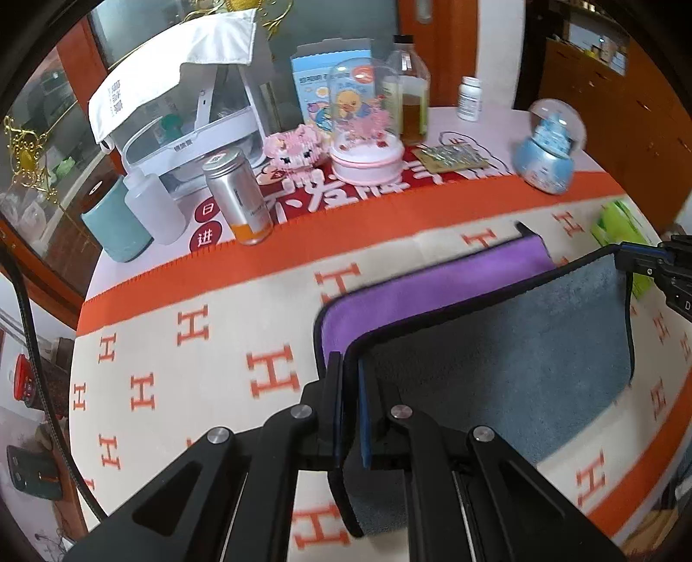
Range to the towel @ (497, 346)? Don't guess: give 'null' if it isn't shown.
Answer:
About 16.1 cm
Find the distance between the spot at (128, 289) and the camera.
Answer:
About 31.0 cm
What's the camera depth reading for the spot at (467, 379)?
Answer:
About 15.3 cm
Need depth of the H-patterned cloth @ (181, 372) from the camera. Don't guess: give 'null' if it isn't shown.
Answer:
About 23.7 cm
